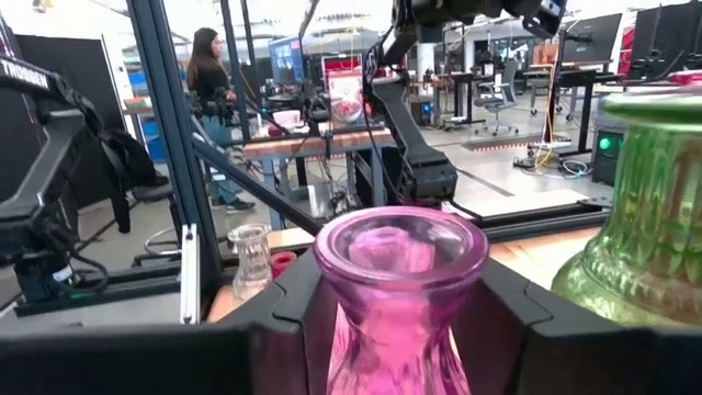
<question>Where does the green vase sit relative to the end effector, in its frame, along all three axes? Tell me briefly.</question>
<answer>7.0 cm right, 0.2 cm down and 1.0 cm back to reach the green vase.</answer>
